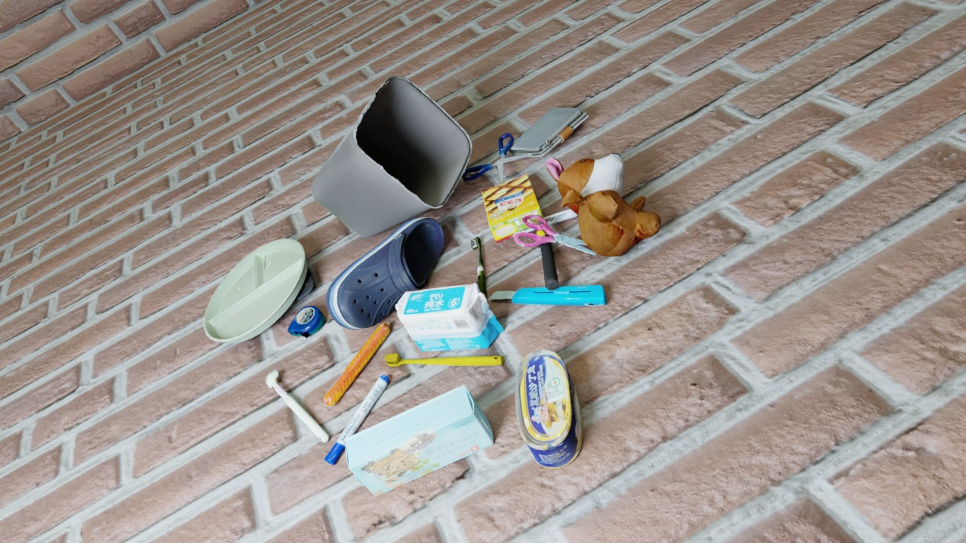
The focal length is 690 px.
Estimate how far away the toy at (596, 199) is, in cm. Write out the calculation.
Edge pixels: (552, 158), (614, 255)
Real span parallel to the image plane ≈ 17.6 cm
Span in pixels = √((614 - 552)² + (255 - 158)²) = 115 px
Depth = focal length × real span / span in pixels = 690 × 17.6 / 115 = 105.6 cm
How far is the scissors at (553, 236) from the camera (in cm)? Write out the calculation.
Edge pixels: (515, 242), (594, 251)
Real span parallel to the image plane ≈ 12.2 cm
Span in pixels = √((594 - 515)² + (251 - 242)²) = 80 px
Depth = focal length × real span / span in pixels = 690 × 12.2 / 80 = 105.2 cm
